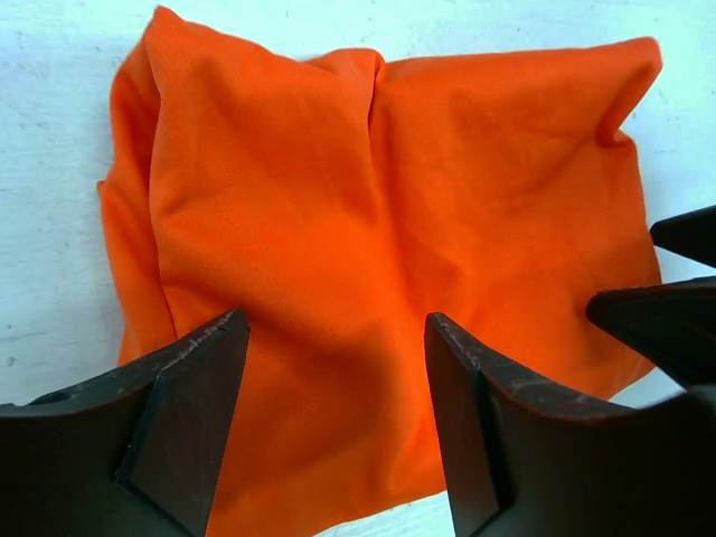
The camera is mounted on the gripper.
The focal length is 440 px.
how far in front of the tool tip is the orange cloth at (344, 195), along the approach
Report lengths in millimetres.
51 millimetres
